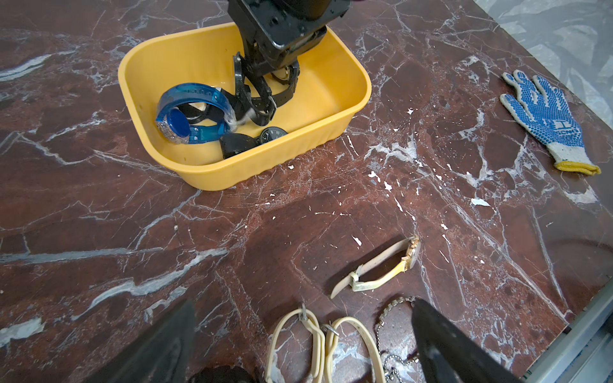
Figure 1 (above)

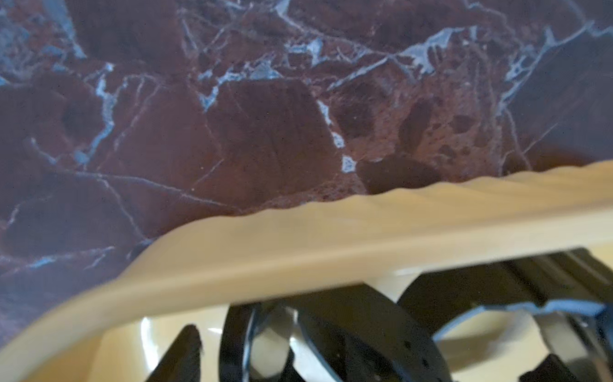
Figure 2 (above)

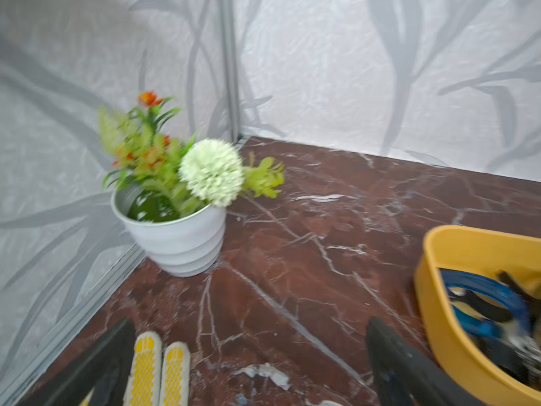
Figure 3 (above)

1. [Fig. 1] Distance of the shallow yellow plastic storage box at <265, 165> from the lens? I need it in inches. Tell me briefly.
Roughly 9.3 inches from the viewpoint.
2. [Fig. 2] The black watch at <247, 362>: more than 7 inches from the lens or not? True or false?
False.
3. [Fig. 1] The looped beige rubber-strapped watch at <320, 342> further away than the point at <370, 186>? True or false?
False.
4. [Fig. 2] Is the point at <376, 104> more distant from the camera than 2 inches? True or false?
True.
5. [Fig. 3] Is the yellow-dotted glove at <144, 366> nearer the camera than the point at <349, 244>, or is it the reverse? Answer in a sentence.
It's the yellow-dotted glove at <144, 366>.
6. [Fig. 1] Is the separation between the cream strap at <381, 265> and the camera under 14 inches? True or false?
True.
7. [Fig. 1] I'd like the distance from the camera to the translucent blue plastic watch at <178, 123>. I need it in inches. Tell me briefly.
9.3 inches from the camera.
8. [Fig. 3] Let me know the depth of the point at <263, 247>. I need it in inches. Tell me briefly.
Estimated at 13.5 inches.
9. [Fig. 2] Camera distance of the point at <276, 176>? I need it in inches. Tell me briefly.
4.4 inches, roughly.
